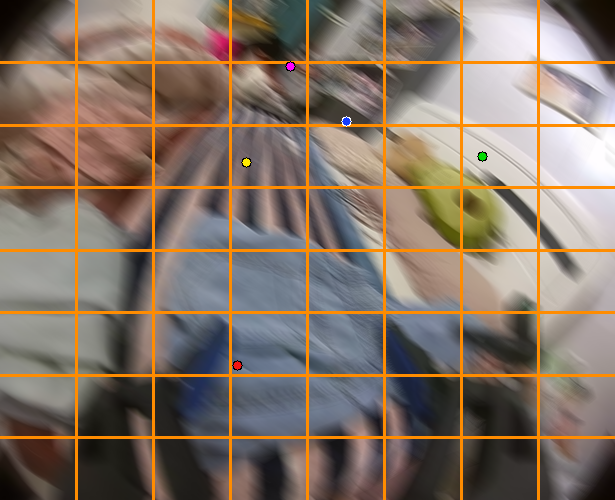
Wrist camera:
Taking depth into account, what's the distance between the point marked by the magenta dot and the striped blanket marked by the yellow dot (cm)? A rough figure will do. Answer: 260 cm
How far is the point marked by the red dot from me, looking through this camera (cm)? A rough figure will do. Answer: 15 cm
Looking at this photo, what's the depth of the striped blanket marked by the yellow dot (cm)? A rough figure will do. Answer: 56 cm
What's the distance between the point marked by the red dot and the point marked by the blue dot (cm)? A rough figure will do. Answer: 159 cm
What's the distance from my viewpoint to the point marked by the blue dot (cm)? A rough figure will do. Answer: 136 cm
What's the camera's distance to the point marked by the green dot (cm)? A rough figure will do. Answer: 75 cm
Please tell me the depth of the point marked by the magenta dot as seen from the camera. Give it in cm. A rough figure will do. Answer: 214 cm
